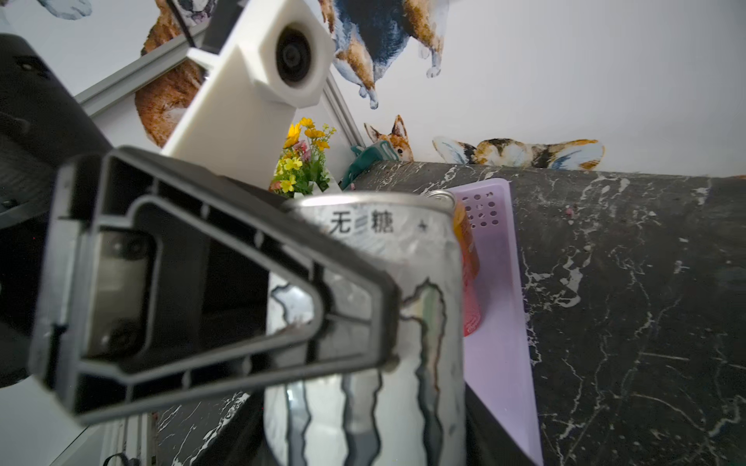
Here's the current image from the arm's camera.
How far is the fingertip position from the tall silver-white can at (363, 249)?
about 6 centimeters

